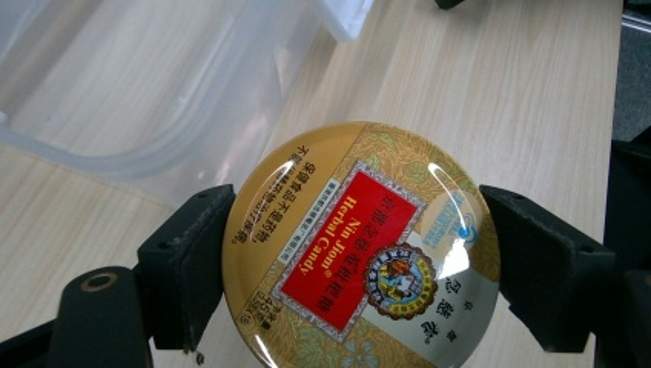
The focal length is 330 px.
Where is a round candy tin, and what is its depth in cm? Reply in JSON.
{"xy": [363, 252], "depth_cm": 7.8}
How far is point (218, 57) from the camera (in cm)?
25.1
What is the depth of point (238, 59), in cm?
25.1
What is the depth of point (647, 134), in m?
0.397
